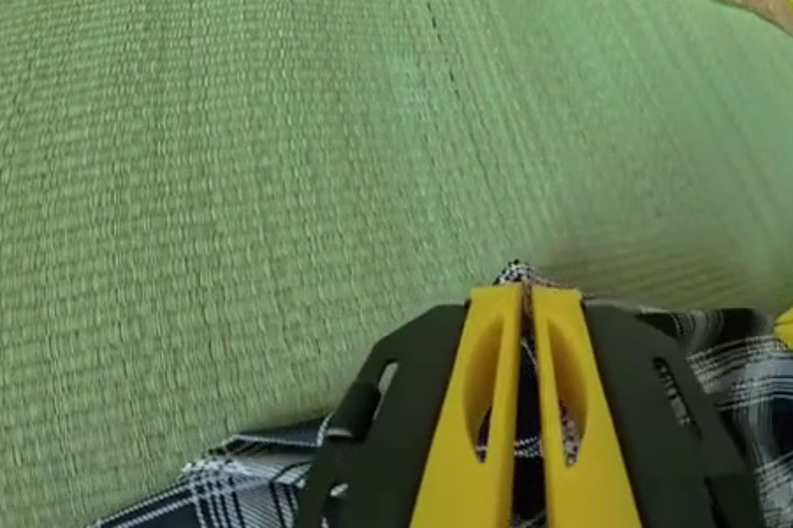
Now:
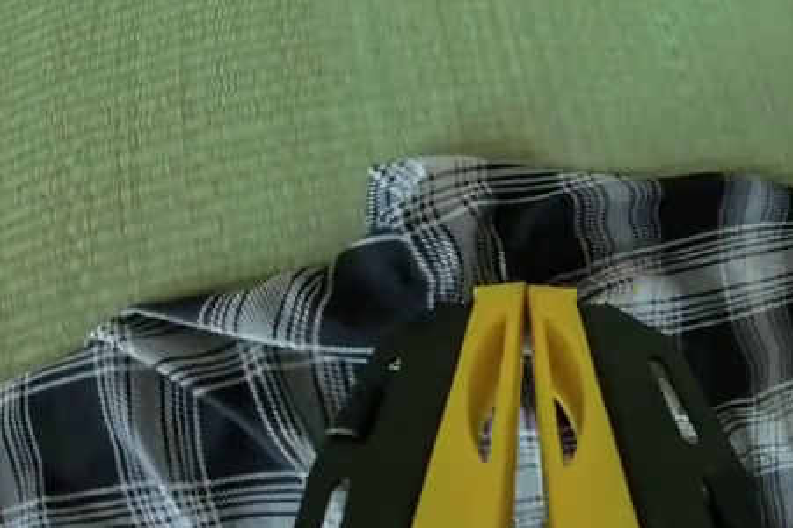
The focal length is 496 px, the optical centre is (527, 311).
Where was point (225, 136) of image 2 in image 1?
[320, 296]
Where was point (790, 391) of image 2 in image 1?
[775, 469]
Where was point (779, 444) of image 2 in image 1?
[774, 510]
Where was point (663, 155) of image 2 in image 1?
[664, 300]
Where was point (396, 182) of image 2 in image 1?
hidden
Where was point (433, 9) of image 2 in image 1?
[483, 185]
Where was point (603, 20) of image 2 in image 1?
[607, 191]
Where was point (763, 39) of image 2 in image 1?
[715, 193]
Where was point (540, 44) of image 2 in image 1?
[567, 215]
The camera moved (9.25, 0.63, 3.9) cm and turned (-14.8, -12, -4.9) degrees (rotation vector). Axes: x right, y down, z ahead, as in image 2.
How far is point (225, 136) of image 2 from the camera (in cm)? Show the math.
Match in image 1: (320, 296)
Lens distortion: too large to triangulate
Depth ≈ 19.9 cm
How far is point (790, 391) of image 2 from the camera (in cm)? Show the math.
Match in image 1: (775, 469)
Lens distortion: too large to triangulate
Depth ≈ 25.5 cm
